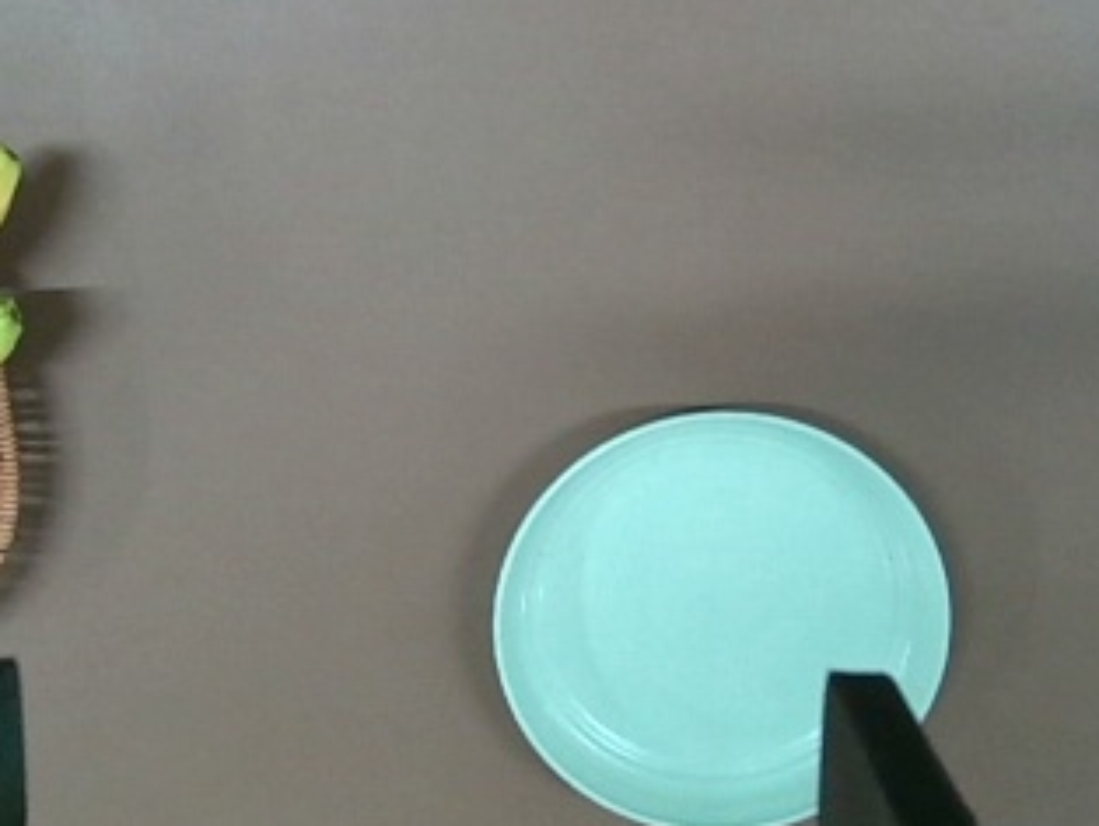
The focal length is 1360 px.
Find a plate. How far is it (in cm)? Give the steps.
Location: (715, 561)
Edges: (551, 768), (881, 470)
Apparent span = sqrt((881 - 551)^2 + (768 - 470)^2) = 445 px
Real span ≈ 20.0 cm
Distance from the camera = focal length * real span / apparent span = 1360 * 20.0 / 445 = 61.1 cm
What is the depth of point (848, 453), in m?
0.584
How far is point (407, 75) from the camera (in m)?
0.575
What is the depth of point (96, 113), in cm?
57.9
